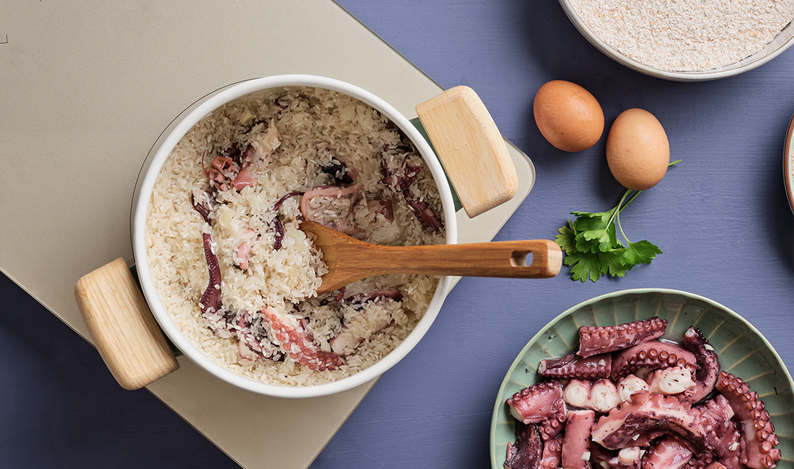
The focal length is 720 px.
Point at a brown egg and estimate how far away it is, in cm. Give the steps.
Location: (637, 149)
Edges: (634, 109), (642, 190)
Size in the image = √((642 - 634)² + (190 - 109)²) = 81 px
True size ≈ 6.2 cm
Distance = focal length × true size / size in the image = 720 × 6.2 / 81 = 55.1 cm
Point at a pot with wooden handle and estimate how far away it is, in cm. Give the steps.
Location: (139, 313)
Edges: (95, 337), (500, 138)
Size in the image = √((500 - 95)² + (337 - 138)²) = 451 px
True size ≈ 25.4 cm
Distance = focal length × true size / size in the image = 720 × 25.4 / 451 = 40.5 cm
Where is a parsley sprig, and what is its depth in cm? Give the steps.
Location: (604, 244)
Edges: (566, 253), (680, 160)
Size in the image = √((680 - 566)² + (253 - 160)²) = 147 px
True size ≈ 11.6 cm
Distance = focal length × true size / size in the image = 720 × 11.6 / 147 = 56.8 cm
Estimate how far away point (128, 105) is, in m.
0.466
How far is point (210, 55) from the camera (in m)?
0.473
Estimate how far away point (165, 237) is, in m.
0.420
